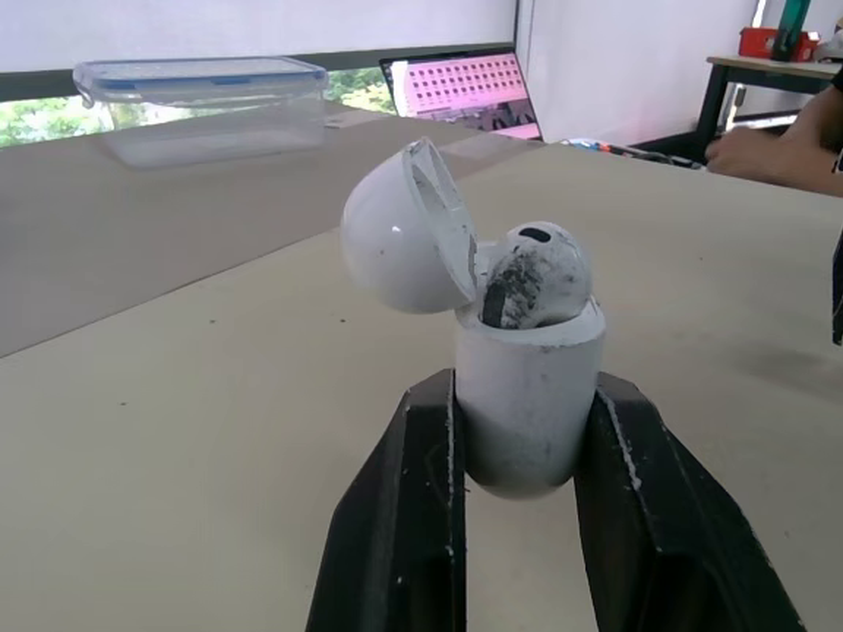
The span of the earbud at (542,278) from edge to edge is 1.3 cm.
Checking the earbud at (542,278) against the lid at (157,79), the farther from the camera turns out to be the lid.
